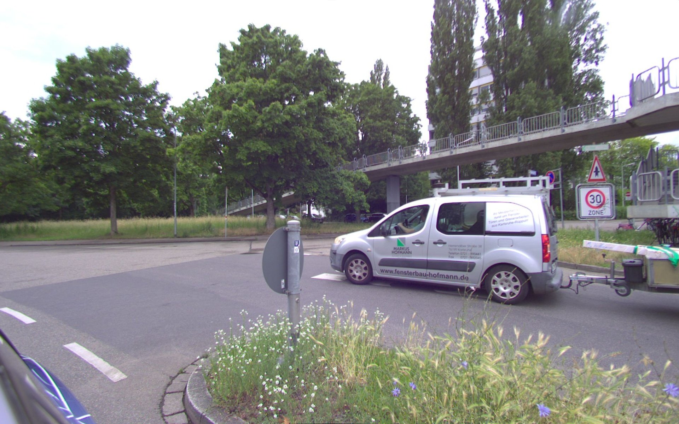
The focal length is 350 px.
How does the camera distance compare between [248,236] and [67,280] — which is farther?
[248,236]

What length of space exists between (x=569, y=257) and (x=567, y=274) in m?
0.25

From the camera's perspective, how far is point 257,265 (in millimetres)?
9682

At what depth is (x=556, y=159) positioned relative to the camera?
4222cm

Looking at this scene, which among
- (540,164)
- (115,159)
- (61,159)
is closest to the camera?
(61,159)

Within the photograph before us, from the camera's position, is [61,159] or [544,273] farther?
[61,159]

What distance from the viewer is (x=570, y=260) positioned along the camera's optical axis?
509 cm

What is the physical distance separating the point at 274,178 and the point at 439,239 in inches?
674

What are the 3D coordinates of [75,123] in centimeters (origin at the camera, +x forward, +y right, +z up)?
(2335, -1711, 561)

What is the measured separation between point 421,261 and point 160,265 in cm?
781

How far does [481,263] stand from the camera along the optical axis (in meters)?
5.66

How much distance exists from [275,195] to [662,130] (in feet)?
71.4

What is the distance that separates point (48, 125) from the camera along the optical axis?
804 inches

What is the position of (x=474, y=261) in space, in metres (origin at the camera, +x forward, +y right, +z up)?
(5.77, 2.29, -0.82)

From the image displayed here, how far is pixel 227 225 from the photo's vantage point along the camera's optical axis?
1079 inches

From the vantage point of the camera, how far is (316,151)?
21365mm

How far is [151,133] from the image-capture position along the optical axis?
2129 cm

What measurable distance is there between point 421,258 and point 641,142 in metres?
84.6

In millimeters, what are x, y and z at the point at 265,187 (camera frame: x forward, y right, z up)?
(28242, -5512, 1849)

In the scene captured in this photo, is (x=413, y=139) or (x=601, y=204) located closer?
(x=601, y=204)

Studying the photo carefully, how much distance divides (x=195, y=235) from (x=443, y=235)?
2126cm

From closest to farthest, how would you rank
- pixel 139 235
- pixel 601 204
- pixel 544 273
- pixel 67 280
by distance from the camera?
1. pixel 544 273
2. pixel 67 280
3. pixel 601 204
4. pixel 139 235

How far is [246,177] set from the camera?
81.2ft
